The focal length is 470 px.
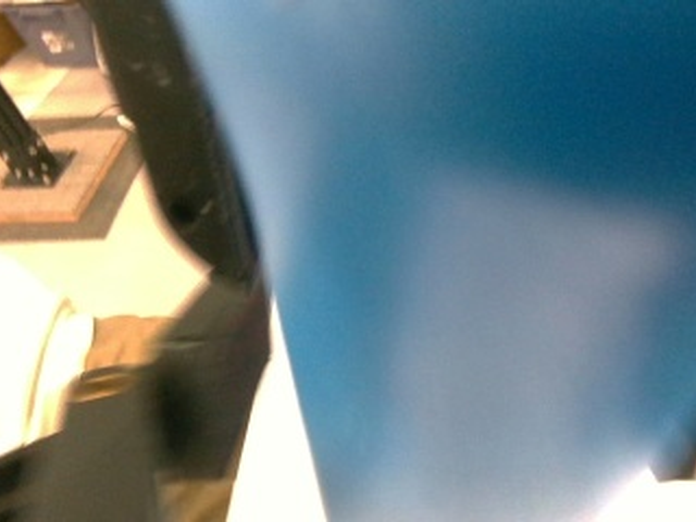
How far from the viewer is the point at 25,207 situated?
1.354 meters

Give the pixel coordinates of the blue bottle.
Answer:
(520, 270)

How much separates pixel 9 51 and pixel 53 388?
2.368 meters

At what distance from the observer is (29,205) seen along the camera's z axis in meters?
1.362

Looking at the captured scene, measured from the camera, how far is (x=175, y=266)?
3.900 feet

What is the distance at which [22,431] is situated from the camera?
289 mm

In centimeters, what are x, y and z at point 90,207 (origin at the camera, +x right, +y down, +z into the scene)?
(-71.8, -15.0, 135.7)

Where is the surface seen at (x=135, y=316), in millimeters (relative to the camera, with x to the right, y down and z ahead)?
(-175, 46, 401)

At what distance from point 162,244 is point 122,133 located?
1.930 ft

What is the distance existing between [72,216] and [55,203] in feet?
0.256

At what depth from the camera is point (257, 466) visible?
0.756ft

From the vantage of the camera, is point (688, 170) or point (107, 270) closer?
point (688, 170)

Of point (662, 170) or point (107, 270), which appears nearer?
point (662, 170)

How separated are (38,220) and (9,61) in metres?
1.164

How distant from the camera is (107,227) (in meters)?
1.301

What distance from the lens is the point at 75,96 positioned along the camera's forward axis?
5.905 feet

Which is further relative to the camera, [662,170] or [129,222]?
[129,222]

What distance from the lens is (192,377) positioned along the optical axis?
0.216 ft
